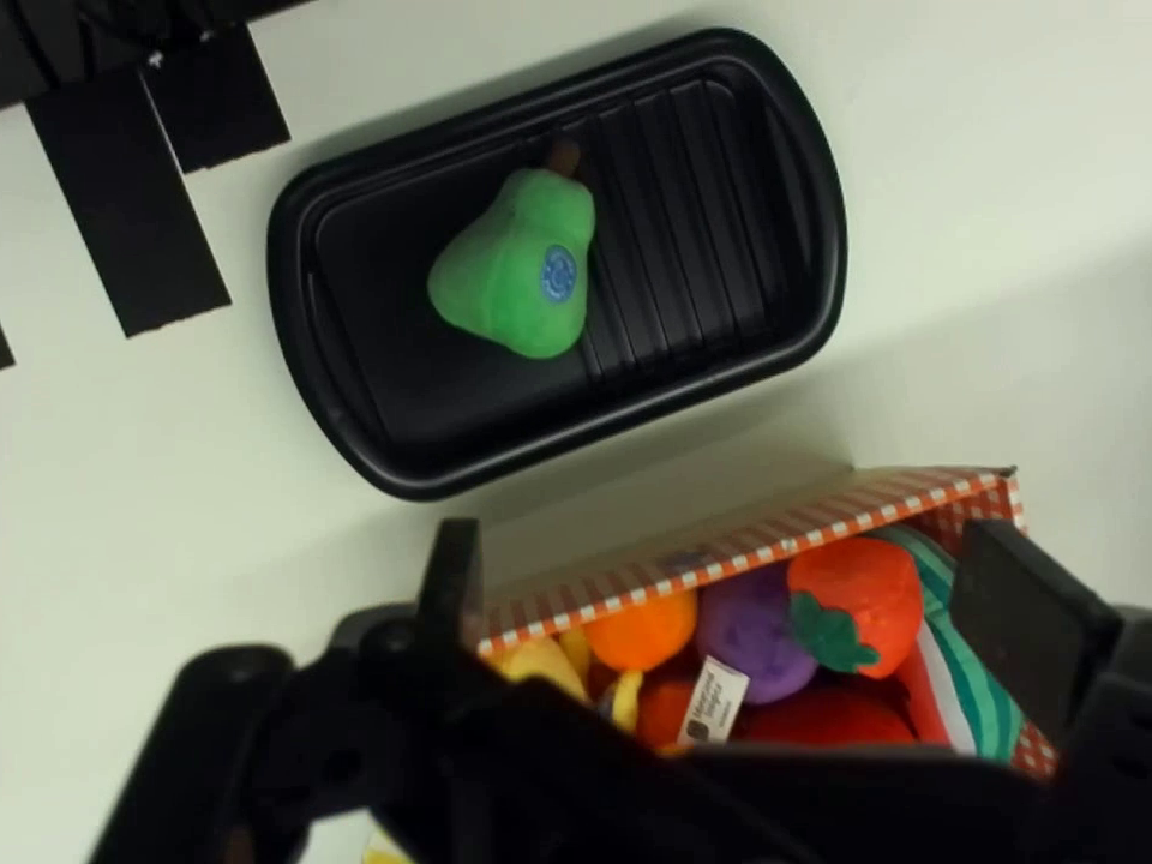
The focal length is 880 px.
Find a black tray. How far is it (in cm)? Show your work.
Pixel: (708, 172)
Endpoints: (288, 362), (835, 172)
Size in the image = sqrt((835 - 288)**2 + (362 - 172)**2) = 579 px
Actual size ~ 25.8 cm
Depth = focal length * actual size / size in the image = 880 * 25.8 / 579 = 39.2 cm
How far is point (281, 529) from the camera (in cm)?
43.6
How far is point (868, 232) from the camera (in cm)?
43.3
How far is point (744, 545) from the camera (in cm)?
36.6
